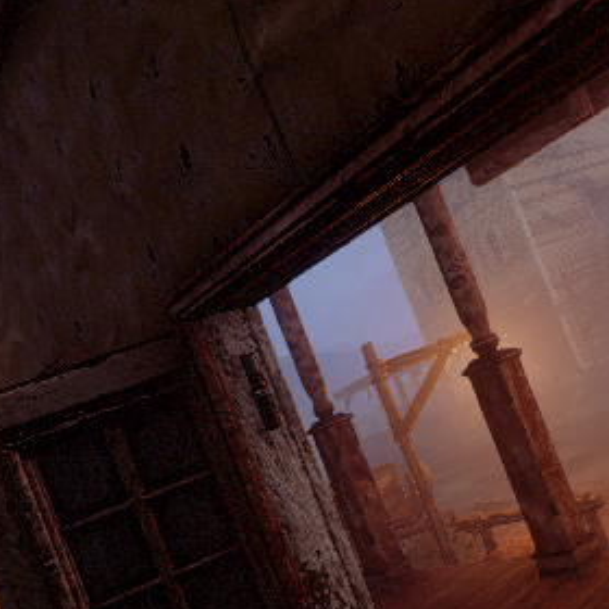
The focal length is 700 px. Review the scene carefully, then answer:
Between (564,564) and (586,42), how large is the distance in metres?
4.17

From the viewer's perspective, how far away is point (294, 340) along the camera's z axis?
21.4 ft

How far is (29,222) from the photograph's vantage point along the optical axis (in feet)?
12.1

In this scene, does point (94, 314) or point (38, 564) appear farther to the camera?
point (94, 314)

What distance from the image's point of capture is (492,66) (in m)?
1.50

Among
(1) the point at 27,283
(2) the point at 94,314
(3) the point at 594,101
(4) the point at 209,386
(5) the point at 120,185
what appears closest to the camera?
(4) the point at 209,386

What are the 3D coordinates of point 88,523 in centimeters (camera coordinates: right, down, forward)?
(-77, 80, 251)

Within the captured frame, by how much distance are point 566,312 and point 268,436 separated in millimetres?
24673

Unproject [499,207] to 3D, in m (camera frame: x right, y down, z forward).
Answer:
(7.53, -3.56, 26.70)

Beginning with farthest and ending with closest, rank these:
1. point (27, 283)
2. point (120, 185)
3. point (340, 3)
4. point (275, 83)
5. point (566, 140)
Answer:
point (566, 140), point (27, 283), point (120, 185), point (275, 83), point (340, 3)

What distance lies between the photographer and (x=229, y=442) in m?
2.52

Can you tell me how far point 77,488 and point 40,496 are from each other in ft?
5.16

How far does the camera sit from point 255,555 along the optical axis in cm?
254

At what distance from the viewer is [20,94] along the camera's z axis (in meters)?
3.46

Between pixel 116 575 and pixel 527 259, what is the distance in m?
24.2

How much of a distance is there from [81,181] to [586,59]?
2.27m

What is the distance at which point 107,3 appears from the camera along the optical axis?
2765 millimetres

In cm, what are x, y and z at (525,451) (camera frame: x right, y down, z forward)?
(157, 105, 472)

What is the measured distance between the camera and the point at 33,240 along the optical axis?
3.69 meters

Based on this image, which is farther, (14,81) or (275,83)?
(14,81)

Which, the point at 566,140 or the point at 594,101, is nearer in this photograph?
the point at 594,101

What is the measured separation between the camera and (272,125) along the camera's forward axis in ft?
7.24

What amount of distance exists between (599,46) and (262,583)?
2043 mm
